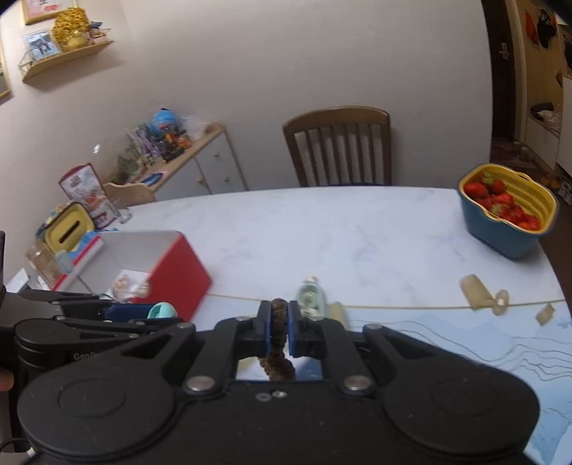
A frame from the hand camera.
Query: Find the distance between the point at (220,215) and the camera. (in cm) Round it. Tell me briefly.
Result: The point at (220,215) appears at a camera distance of 60 cm.
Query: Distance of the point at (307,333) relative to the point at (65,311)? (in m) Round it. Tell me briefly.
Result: The distance of the point at (65,311) from the point at (307,333) is about 0.20 m.
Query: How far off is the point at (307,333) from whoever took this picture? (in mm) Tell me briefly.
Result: The point at (307,333) appears at a camera distance of 99 mm.
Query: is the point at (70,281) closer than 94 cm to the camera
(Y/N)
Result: Y.
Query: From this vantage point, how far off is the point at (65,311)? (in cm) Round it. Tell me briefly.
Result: Relative to the camera, the point at (65,311) sits at a depth of 16 cm.
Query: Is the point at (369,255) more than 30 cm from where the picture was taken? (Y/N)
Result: Y.
